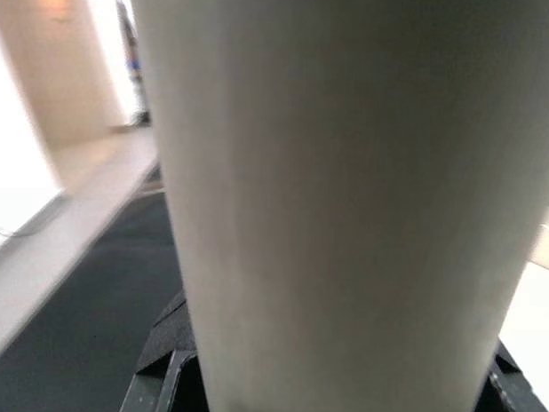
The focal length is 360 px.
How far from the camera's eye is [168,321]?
0.230 ft

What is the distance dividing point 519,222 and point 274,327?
3.5 cm

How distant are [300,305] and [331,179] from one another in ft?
0.060

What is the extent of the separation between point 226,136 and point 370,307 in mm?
29

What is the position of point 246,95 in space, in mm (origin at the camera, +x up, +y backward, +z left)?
(12, -38, 3)

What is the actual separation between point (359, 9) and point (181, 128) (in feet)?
0.077

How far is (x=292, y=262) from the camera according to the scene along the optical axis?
0.148 ft

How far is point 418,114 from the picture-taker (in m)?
0.037

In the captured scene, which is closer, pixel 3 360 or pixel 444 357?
pixel 444 357

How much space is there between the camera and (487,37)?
0.113ft

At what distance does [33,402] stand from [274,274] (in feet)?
0.731

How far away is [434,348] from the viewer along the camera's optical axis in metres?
0.052

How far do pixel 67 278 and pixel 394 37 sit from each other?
1.038ft

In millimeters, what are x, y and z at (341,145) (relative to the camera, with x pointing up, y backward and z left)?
(6, -38, -7)

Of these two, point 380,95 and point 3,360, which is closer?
point 380,95

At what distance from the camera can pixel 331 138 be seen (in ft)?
0.125

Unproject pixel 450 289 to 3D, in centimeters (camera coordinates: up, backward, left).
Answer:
(-1.1, -4.7, -2.3)

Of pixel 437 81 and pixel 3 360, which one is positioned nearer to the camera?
pixel 437 81

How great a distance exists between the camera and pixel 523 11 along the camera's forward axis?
1.36 inches

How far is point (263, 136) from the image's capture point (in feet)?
0.129

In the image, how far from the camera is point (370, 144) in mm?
38

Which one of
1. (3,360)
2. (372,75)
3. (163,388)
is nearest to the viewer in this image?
(372,75)

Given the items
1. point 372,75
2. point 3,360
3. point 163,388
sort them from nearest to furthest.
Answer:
point 372,75
point 163,388
point 3,360
